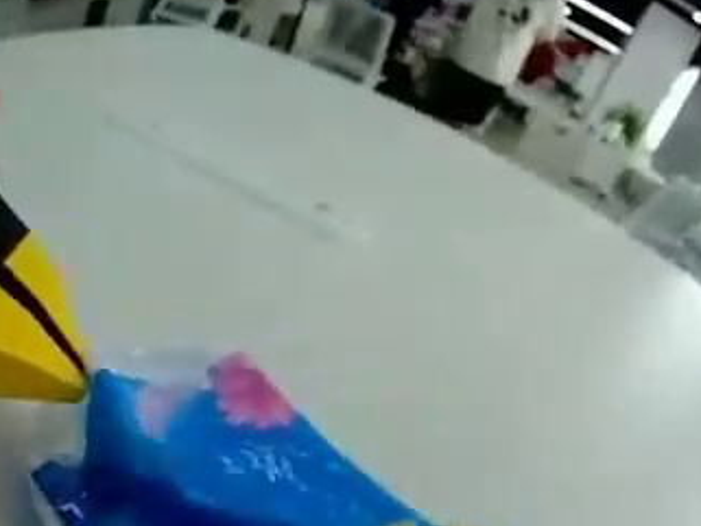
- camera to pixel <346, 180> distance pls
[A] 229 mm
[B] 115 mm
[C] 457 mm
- [C]
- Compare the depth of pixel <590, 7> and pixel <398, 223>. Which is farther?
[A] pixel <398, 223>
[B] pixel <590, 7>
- [B]
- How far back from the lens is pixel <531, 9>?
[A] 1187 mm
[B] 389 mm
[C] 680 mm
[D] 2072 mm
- [D]
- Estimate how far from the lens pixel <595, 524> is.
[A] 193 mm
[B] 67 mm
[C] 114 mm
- [A]
